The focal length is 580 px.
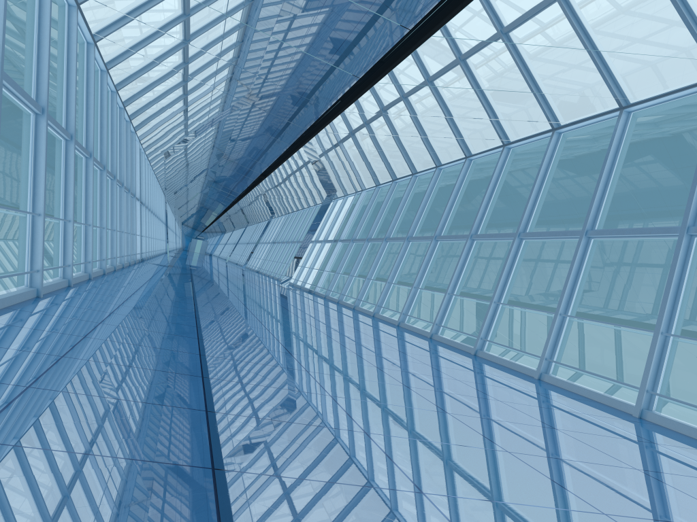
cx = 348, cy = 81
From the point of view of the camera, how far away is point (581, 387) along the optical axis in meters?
7.52

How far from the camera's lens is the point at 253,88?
10.6 m

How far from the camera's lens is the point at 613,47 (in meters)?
6.80

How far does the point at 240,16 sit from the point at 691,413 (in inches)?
1895

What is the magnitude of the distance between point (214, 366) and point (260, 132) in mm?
8965

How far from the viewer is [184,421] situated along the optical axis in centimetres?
318

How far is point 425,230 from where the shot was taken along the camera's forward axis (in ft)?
112

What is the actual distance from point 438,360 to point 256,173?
1207 centimetres

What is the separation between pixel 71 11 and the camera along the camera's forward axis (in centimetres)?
997

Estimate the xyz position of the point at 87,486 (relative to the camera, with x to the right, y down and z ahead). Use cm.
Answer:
(-98, 152, 215)

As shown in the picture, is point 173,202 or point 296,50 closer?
point 296,50

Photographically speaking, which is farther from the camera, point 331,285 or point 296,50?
point 331,285

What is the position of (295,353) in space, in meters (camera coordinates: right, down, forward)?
(-0.58, 3.02, 6.38)

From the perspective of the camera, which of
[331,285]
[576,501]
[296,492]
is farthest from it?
[331,285]

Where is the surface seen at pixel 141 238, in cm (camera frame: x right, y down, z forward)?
(-858, 651, 2394)

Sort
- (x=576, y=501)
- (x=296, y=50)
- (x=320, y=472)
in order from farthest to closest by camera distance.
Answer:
(x=296, y=50) > (x=576, y=501) > (x=320, y=472)

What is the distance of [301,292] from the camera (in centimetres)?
2196

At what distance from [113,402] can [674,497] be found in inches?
134

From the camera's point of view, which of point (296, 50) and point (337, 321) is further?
point (337, 321)

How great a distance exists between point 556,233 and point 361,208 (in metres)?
31.2

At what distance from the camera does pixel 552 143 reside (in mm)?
11761

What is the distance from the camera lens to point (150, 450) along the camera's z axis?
2.64 metres

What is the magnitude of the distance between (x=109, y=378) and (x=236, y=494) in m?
1.84
